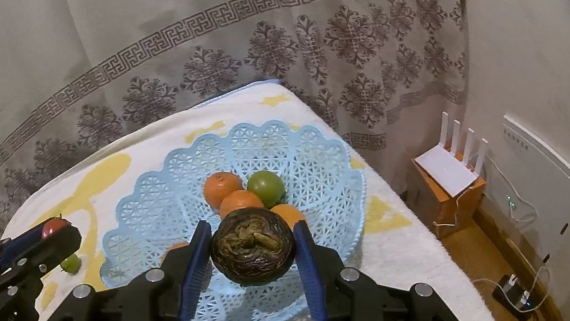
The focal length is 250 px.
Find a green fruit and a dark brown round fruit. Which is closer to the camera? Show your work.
Green fruit: at (265, 183), depth: about 22.0 cm
Dark brown round fruit: at (253, 250), depth: about 10.5 cm
Compare the depths: 10.5 < 22.0
Closer to the camera: dark brown round fruit
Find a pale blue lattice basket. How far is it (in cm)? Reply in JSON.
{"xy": [163, 211], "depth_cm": 24.4}
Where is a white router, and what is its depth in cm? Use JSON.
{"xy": [451, 174], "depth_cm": 65.5}
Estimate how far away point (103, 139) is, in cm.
56.8
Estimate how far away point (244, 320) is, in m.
0.133
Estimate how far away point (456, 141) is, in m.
0.666
